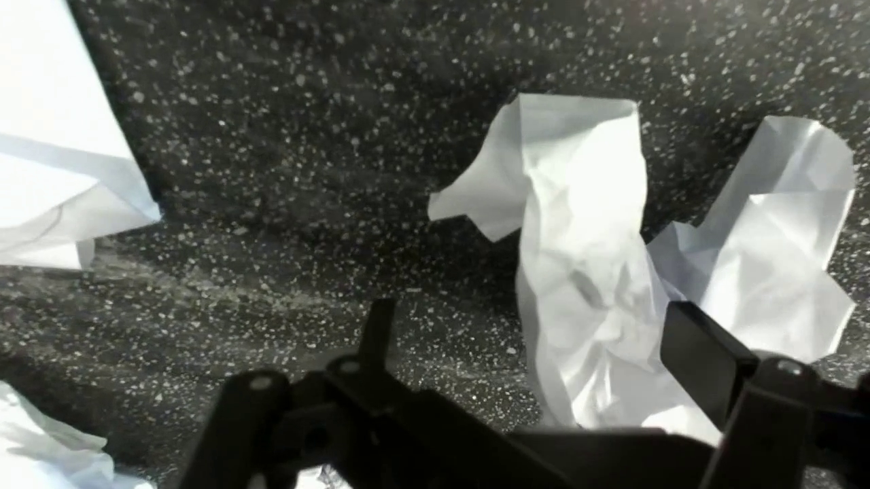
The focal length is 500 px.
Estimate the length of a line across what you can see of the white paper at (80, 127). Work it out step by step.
True size: about 7.7 cm
Edges: (80, 34), (80, 268)
Size in pixels = 268 - 34 = 234 px
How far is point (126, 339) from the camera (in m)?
0.22
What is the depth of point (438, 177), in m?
0.18
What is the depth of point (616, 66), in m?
0.16
